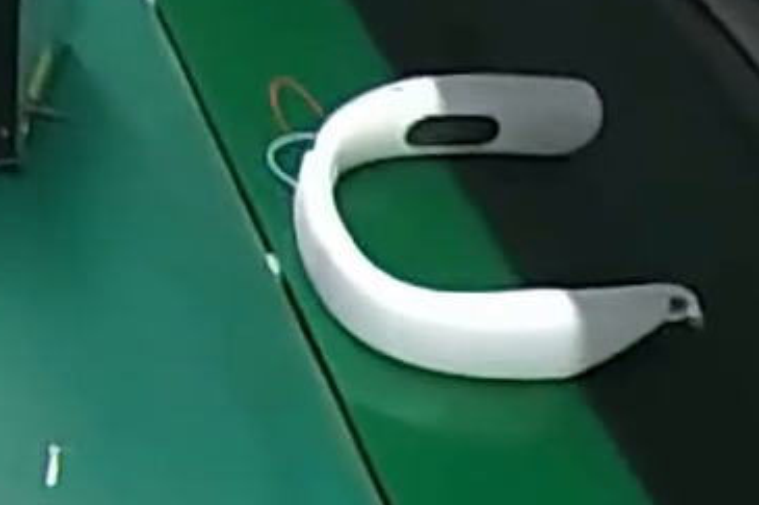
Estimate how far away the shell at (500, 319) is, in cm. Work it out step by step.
Endpoints: (316, 294), (695, 294)
Actual size ≈ 20.7 cm
Apparent size = 695 - 316 = 379 px
Focal length ≈ 1460 px
Distance from the camera = focal length · actual size / apparent size = 1460 · 20.7 / 379 = 79.7 cm
